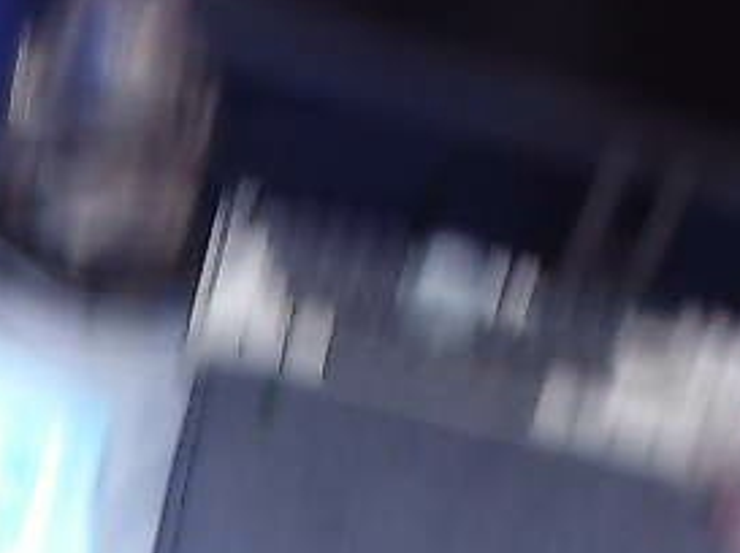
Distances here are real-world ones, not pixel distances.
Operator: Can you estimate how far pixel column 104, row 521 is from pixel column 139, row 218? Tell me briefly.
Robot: Somewhere around 21.5 centimeters.
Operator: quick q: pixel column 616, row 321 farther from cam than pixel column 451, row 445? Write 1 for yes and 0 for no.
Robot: 1
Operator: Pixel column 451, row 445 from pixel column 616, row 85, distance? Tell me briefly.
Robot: Roughly 20.7 centimeters.
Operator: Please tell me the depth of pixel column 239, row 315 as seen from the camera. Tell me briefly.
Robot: Depth: 67.7 centimeters.
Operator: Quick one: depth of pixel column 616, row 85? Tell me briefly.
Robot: Roughly 65.3 centimeters from the viewpoint.
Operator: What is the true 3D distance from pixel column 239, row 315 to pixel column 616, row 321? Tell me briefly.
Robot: roughly 24.9 centimeters
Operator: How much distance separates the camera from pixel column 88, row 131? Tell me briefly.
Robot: 67.0 centimeters, roughly.
